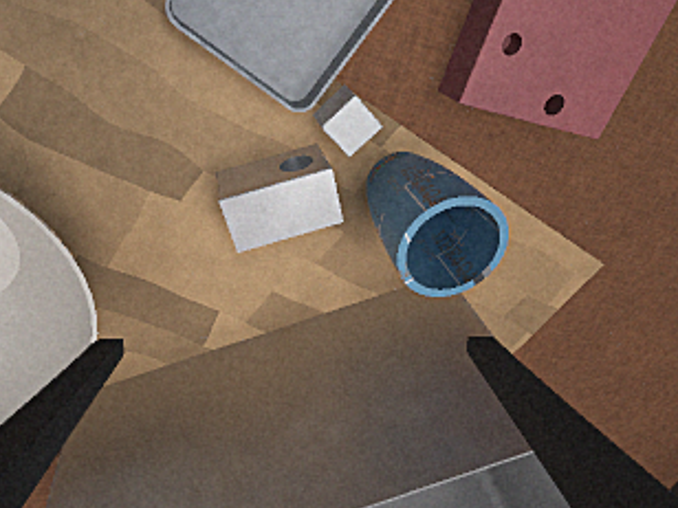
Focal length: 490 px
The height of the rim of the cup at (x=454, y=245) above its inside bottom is 7.8 centimeters.
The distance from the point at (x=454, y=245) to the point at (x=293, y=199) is 9.7 centimeters.
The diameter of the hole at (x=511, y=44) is 1.1 centimeters.
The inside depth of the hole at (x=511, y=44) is 1.1 centimeters.
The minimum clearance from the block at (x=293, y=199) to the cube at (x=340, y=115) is 1.0 centimeters.
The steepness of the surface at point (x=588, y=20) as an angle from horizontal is 0 deg.
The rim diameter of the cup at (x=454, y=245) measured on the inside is 5.0 centimeters.
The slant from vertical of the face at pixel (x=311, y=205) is 90 deg.
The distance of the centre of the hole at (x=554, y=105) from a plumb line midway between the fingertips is 17.6 centimeters.
